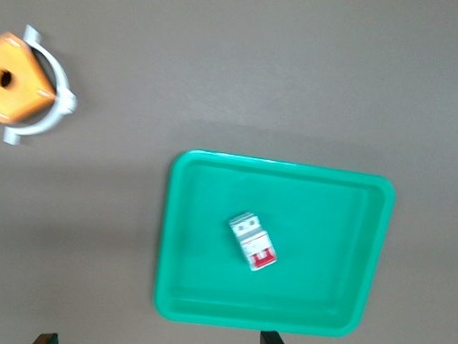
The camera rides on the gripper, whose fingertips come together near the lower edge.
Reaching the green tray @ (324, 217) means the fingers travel 23.1 cm to the right, 1.3 cm up and 35.9 cm forward.
